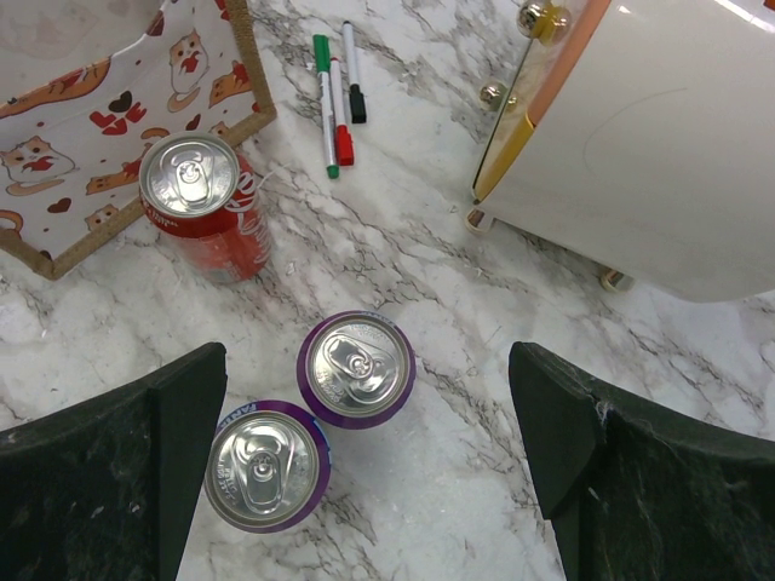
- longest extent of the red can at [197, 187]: 11 centimeters
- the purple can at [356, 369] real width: 6 centimeters
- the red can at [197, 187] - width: 6 centimeters
